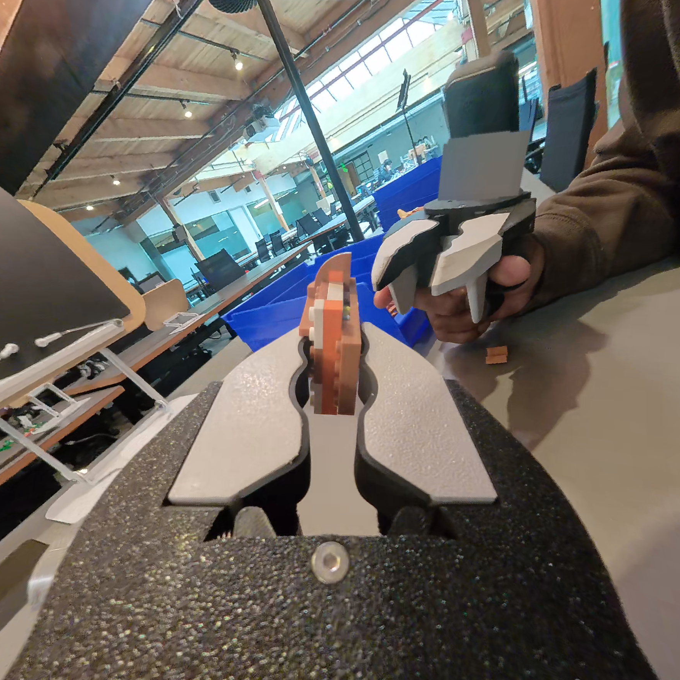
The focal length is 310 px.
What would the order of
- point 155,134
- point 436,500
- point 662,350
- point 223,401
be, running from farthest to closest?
point 155,134
point 662,350
point 223,401
point 436,500

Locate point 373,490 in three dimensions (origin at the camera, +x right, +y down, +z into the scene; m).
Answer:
(0.008, 0.036, 0.071)

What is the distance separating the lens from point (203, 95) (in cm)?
468.7

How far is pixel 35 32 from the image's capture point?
2.13 meters

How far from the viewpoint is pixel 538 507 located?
61 mm

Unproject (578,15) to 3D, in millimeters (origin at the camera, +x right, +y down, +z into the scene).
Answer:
(881, -1191, 1217)

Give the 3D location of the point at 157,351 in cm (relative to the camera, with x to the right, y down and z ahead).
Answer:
(-100.2, 7.4, 168.0)

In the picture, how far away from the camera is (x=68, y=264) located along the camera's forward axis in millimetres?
459

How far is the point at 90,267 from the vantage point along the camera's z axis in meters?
0.49

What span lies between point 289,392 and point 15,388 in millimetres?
454

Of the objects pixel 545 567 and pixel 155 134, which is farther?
pixel 155 134

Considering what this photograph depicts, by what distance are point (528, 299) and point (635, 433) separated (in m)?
0.15

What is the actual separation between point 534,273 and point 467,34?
257.46 inches

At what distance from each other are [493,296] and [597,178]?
206mm

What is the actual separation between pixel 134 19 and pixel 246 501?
2.96m

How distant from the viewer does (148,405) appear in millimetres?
1942

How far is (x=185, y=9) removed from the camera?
2969 mm

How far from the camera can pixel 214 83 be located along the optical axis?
191.45 inches

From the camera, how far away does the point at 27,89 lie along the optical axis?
7.861 feet

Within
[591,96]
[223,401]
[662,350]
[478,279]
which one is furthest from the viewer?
[591,96]

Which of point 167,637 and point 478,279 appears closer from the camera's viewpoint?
point 167,637

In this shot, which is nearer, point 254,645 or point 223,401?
point 254,645

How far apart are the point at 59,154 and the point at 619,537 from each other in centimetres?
626.5
